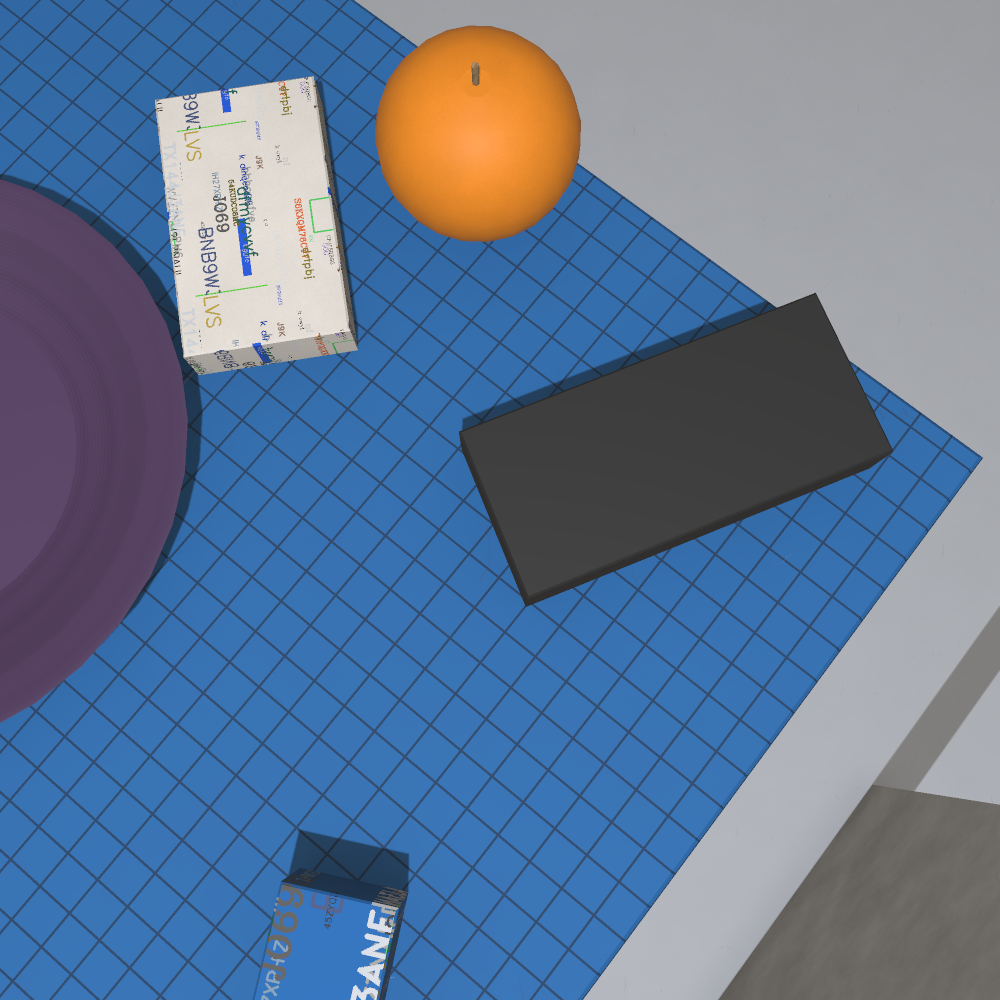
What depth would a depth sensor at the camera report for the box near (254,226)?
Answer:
421 mm
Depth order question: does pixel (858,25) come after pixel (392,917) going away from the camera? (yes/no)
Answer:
yes
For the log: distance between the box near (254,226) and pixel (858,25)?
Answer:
1240 mm
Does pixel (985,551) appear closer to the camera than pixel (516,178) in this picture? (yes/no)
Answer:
no
